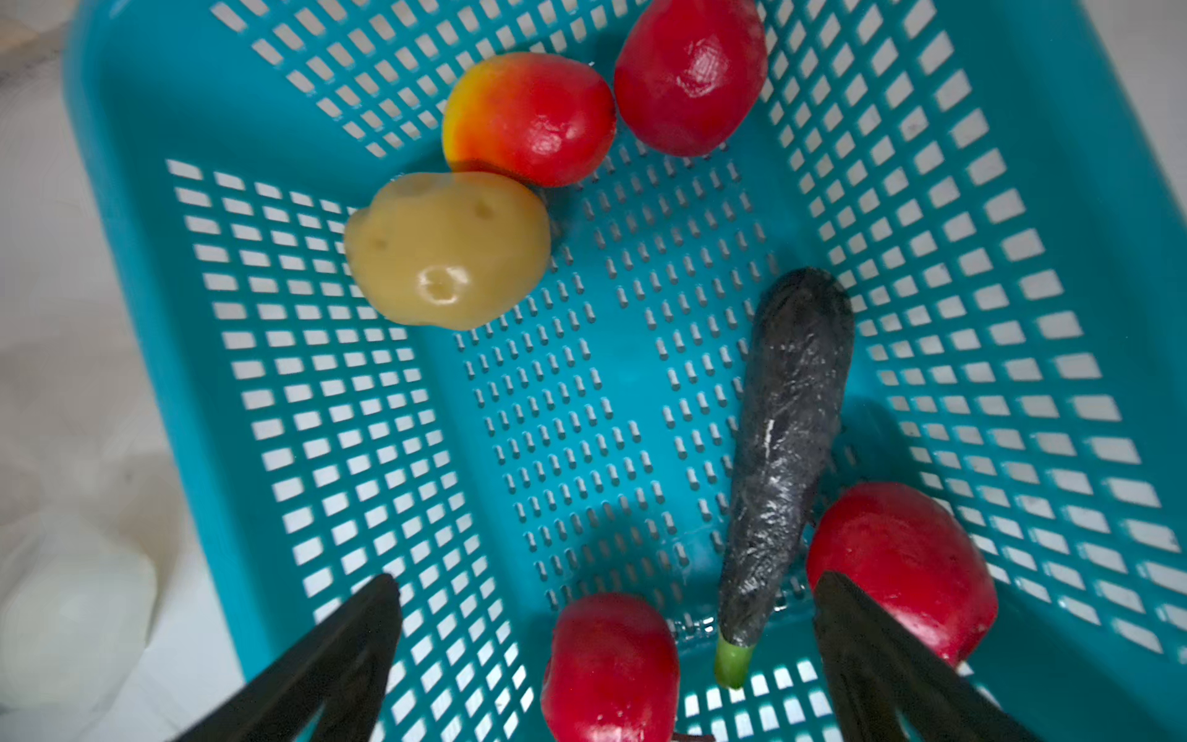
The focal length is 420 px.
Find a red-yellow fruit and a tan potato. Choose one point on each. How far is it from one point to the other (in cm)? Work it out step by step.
Red-yellow fruit: at (529, 125), depth ≈ 17.3 cm
Tan potato: at (447, 243), depth ≈ 17.2 cm
Gap in the image plane ≈ 5.7 cm
Depth gap = 17.3 - 17.2 = 0.1 cm
Straight-line distance = sqrt(gap in the image plane^2 + depth gap^2) = sqrt(5.7^2 + 0.1^2) = 5.7 cm
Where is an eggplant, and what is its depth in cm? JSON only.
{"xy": [801, 346], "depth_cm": 16.4}
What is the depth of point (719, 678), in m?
0.176
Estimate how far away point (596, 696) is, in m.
0.157
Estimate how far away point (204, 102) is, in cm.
16.1
